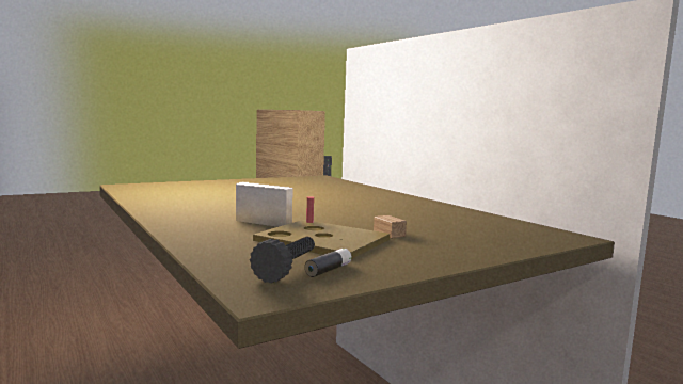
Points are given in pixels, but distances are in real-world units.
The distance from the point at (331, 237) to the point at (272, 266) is 19 centimeters.
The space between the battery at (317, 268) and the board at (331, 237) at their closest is 2 centimeters.
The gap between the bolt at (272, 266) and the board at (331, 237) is 4 centimeters.
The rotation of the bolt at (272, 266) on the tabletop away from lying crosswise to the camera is 65 deg.
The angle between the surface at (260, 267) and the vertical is 0 deg.
